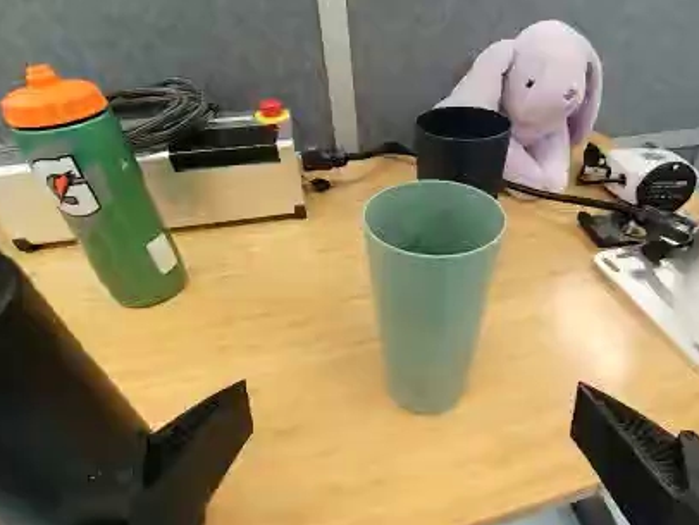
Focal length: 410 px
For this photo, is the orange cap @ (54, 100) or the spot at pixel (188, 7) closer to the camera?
the orange cap @ (54, 100)
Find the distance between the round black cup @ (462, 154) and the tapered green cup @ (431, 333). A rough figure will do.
17cm
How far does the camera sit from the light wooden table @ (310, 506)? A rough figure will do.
27cm
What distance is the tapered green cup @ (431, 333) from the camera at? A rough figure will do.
25cm
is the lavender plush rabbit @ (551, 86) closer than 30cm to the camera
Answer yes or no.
no
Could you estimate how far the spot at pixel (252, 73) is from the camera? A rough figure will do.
65cm
